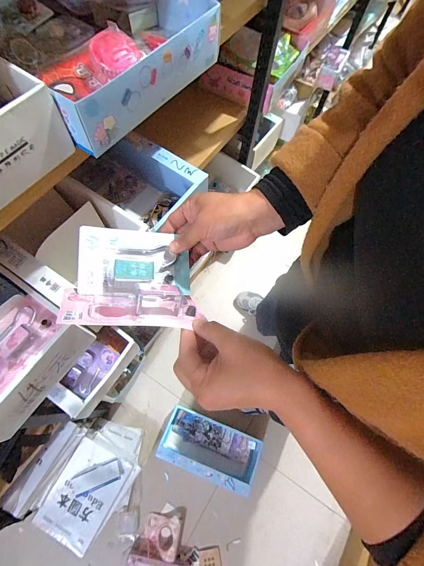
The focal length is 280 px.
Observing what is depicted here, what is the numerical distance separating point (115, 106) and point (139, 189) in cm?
30.4

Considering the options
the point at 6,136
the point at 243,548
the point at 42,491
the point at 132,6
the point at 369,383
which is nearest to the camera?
the point at 369,383

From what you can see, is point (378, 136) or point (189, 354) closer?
point (378, 136)

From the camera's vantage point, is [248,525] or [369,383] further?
[248,525]

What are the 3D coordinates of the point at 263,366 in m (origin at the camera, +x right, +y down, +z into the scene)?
(0.046, 0.075, 0.249)

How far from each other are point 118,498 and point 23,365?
0.733m

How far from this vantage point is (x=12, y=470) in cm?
60.9

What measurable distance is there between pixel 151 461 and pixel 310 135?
3.710ft

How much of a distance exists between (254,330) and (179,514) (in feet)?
2.264

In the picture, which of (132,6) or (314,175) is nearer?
(314,175)

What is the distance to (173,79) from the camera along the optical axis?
37.2 centimetres

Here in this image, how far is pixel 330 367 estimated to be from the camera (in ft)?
0.736

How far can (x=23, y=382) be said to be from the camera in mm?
374

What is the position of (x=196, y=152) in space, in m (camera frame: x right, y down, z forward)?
(-0.039, -0.324, 0.693)

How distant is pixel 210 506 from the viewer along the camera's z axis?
95.9 centimetres

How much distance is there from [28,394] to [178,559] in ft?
2.852

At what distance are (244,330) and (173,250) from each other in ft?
2.952

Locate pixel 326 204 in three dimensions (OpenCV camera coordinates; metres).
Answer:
(0.113, -0.077, 0.275)

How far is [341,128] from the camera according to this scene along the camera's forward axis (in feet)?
0.938

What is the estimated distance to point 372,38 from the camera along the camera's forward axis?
1617mm

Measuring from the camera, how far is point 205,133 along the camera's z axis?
2.301ft

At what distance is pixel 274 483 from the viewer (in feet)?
3.289

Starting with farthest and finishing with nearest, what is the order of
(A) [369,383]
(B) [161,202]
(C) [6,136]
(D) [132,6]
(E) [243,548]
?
(E) [243,548] → (B) [161,202] → (D) [132,6] → (C) [6,136] → (A) [369,383]
